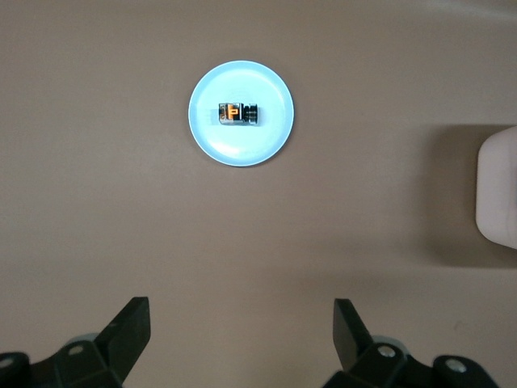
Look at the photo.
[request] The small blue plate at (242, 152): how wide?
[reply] 18.8 cm
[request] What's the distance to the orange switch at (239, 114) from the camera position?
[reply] 52.9 cm
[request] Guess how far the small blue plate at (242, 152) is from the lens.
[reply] 56.6 cm
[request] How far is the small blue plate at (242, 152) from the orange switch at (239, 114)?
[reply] 7.0 cm
